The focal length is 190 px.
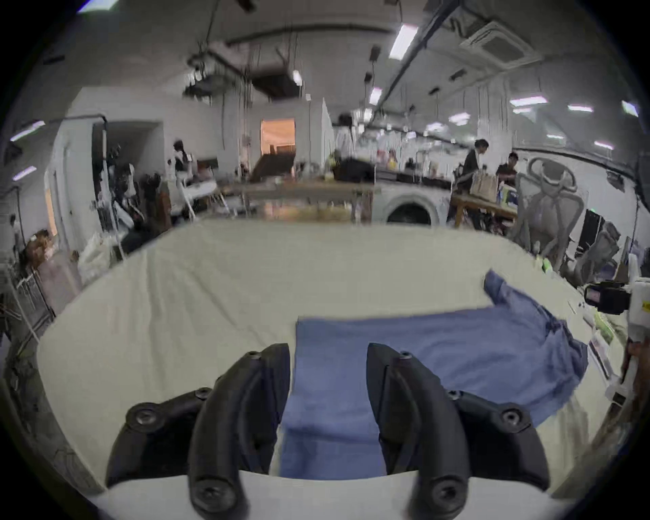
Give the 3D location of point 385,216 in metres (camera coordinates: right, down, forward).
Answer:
(0.415, -0.304, 1.279)

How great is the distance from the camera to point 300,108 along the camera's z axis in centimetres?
467.2

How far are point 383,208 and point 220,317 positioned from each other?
119.5 cm

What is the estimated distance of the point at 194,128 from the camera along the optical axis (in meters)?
3.48

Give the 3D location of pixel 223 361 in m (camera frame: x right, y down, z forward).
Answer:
(-0.152, 0.152, 0.238)

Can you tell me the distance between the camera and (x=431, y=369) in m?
0.23

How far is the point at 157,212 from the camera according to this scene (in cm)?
310.7

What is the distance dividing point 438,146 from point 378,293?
8563 millimetres

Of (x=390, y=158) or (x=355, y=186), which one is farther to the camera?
(x=390, y=158)

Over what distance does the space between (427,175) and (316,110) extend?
5469 millimetres

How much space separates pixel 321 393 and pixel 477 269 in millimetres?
605

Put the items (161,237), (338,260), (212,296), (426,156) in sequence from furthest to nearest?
(426,156) > (161,237) > (338,260) > (212,296)

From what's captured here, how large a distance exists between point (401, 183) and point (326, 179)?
491 millimetres

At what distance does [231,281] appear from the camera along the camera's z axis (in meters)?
0.42

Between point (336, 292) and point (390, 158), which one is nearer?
point (336, 292)

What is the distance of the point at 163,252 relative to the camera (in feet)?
1.76

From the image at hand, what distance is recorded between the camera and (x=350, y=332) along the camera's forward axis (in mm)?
309

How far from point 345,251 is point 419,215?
0.95 metres

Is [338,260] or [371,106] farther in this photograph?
[371,106]

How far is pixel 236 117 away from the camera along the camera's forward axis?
4.24 metres

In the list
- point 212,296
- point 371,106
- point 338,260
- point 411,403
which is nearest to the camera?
point 411,403

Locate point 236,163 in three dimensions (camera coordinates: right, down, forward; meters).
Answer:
(-2.660, -2.899, 4.894)

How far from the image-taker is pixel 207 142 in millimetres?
4066
